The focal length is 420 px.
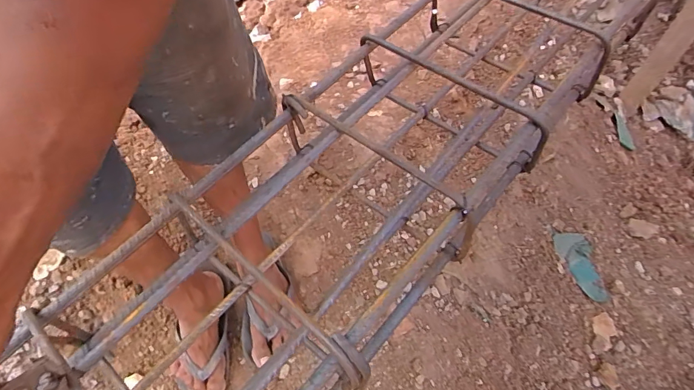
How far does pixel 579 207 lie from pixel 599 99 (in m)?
0.396

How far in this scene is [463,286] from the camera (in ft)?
2.826

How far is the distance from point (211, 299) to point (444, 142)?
59.3 cm

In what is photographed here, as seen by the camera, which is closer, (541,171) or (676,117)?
(541,171)

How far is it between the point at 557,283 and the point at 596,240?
0.189 m

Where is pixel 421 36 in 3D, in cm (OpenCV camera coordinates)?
(19.1, -40.5, 107.1)

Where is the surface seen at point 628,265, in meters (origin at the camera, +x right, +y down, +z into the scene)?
(0.706, 0.177, 1.047)

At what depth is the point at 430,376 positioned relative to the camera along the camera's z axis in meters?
0.751

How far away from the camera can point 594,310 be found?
3.220ft

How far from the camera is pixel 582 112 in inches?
45.03

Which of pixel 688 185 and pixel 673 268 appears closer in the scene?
pixel 673 268

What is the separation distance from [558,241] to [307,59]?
0.791m

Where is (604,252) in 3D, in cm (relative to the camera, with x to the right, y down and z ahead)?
(65.4, 14.7, 106.1)

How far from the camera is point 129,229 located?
551mm

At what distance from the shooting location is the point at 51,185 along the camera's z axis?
208 mm

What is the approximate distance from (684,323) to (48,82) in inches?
49.56

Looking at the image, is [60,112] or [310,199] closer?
[60,112]

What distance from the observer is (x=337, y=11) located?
44.72 inches

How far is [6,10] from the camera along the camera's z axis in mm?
189

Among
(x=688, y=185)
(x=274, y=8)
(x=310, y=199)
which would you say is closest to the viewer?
(x=310, y=199)

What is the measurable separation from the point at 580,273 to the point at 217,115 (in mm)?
926

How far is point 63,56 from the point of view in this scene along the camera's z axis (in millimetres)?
185

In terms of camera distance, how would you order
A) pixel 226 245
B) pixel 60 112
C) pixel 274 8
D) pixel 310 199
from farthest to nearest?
pixel 274 8 → pixel 310 199 → pixel 226 245 → pixel 60 112
